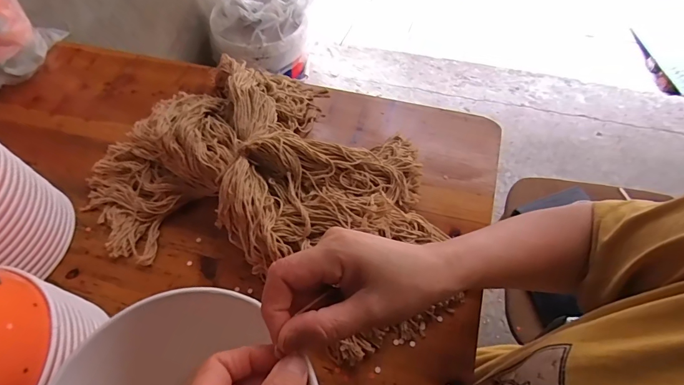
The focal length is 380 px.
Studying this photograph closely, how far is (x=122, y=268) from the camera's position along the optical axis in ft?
1.325

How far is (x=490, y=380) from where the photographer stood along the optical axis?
0.310 meters

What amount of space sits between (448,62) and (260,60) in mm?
808

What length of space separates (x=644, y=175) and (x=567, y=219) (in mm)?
1253

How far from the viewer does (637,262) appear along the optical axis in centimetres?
26.7

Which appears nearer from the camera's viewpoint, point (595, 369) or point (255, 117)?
point (595, 369)

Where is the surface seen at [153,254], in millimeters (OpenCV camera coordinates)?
(-205, 67, 408)

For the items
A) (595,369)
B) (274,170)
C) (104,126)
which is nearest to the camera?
(595,369)

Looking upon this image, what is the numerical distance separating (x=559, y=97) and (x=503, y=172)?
455 mm

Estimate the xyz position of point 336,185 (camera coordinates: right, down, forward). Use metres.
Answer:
(-0.006, -0.008, 0.401)

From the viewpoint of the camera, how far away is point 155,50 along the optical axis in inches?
41.59

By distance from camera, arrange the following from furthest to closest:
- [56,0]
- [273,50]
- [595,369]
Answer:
[273,50]
[56,0]
[595,369]

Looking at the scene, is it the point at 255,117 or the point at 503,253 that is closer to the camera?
the point at 503,253

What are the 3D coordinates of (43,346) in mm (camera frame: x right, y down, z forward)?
(-218, 112, 275)

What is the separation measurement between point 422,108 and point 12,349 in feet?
1.552

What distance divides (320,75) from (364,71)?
7.17 inches

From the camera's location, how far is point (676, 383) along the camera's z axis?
7.21 inches

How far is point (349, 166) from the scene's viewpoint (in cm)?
40.1

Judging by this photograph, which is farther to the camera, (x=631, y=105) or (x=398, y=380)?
(x=631, y=105)

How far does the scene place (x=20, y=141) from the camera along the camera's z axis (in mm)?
516

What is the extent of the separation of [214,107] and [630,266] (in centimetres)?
45.4

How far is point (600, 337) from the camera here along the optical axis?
9.03 inches

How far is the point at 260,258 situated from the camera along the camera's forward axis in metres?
0.362
